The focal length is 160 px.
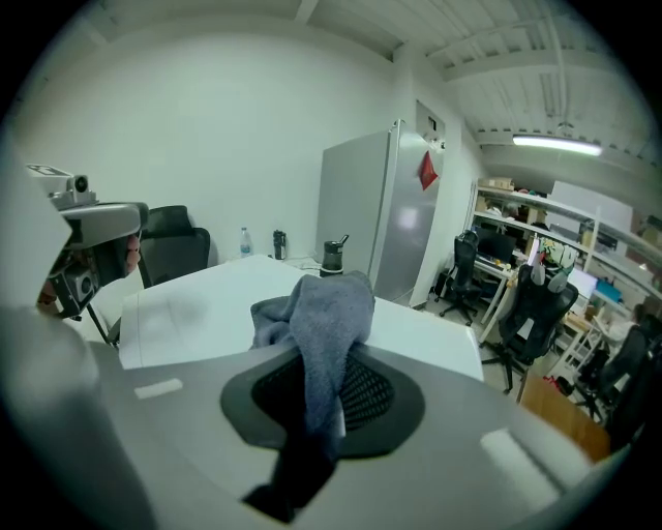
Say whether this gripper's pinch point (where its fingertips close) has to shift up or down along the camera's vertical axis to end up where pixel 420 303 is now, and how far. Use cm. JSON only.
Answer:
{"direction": "down", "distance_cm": 47.7}

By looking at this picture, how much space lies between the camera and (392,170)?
524 millimetres

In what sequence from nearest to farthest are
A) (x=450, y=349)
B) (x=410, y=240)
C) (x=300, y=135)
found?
(x=450, y=349) → (x=410, y=240) → (x=300, y=135)

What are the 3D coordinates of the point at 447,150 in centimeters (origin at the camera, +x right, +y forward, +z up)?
(116.1, 111.8, 111.1)

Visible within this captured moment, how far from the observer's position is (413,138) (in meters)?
0.505

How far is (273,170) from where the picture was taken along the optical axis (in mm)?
874

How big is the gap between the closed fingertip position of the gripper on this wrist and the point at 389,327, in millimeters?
112

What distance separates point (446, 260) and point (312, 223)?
7.233 feet

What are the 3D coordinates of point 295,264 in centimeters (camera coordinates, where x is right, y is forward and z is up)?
(-22.5, 100.2, -1.0)

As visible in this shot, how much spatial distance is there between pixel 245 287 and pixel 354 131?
1303 mm

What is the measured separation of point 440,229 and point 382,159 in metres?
1.358

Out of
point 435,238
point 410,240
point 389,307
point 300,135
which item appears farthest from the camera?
point 435,238

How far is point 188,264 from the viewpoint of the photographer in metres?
0.765

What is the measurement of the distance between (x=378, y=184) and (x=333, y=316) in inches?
25.43

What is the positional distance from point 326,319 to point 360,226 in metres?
0.672

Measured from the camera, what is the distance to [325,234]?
3.189ft

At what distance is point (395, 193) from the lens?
0.554 meters

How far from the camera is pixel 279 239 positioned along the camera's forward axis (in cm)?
100.4

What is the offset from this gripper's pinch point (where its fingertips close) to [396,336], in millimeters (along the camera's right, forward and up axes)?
(85, 58, -34)

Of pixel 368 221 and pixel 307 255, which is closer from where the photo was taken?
pixel 368 221

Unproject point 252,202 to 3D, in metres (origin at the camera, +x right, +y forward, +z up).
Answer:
(-0.489, 0.897, 0.386)

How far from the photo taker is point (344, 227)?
0.807 m

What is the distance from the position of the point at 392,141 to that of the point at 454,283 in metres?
1.880

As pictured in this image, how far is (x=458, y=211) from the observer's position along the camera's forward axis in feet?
6.070

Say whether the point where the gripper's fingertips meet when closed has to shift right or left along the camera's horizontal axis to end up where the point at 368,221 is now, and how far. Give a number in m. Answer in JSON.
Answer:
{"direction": "right", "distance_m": 0.181}

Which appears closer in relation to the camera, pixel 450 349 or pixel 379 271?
pixel 450 349

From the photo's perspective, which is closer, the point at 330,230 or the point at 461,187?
the point at 330,230
